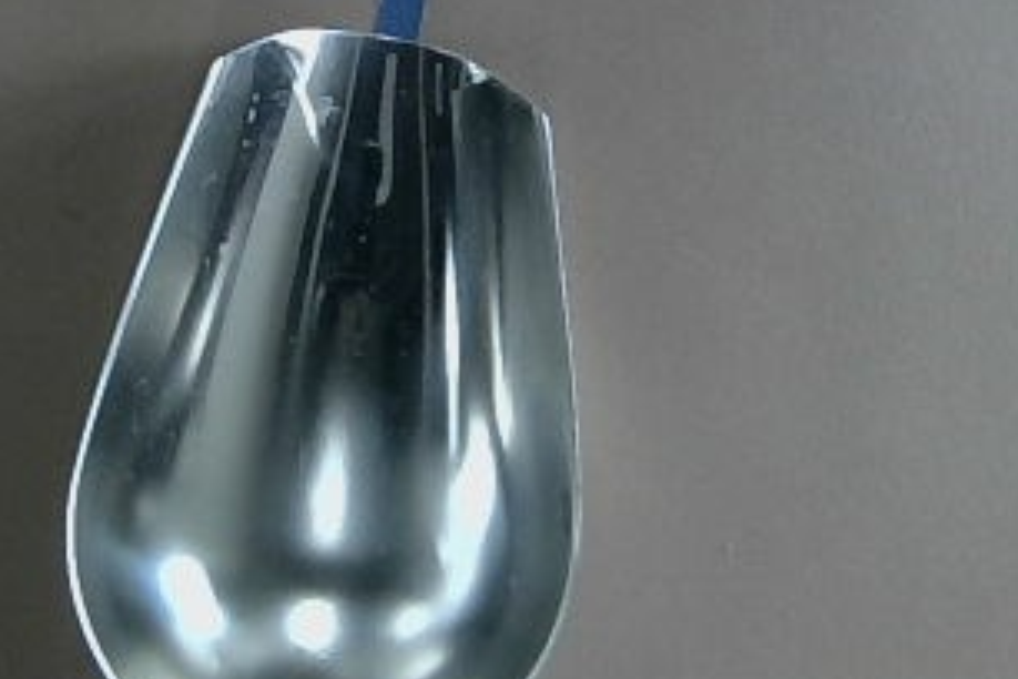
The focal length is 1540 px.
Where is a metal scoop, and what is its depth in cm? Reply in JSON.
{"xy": [324, 500], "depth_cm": 30.8}
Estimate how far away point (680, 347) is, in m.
0.333
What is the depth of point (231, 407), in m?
0.306
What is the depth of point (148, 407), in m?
0.302
